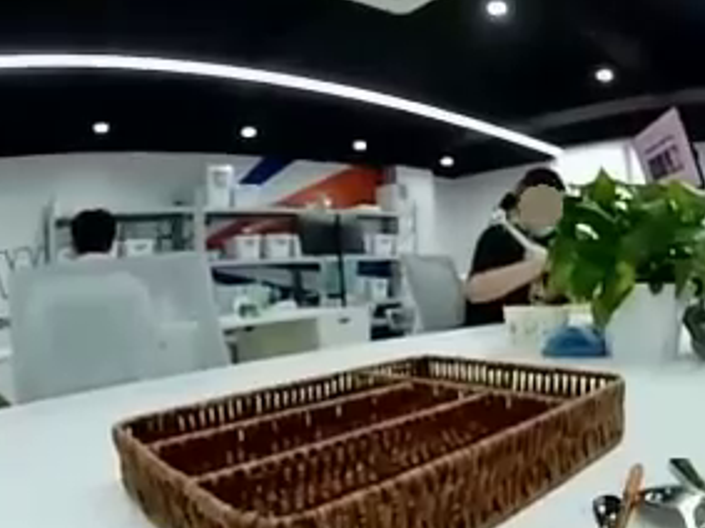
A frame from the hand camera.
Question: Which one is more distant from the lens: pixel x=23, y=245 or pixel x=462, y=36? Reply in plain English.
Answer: Pixel x=23, y=245, I'd say.

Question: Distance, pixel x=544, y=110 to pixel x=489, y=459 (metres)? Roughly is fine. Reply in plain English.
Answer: 4.9 m or so.

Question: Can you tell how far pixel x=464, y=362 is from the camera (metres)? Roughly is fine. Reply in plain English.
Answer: Somewhere near 0.5 m.

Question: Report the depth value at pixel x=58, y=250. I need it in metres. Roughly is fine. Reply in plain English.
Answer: 4.2 m.

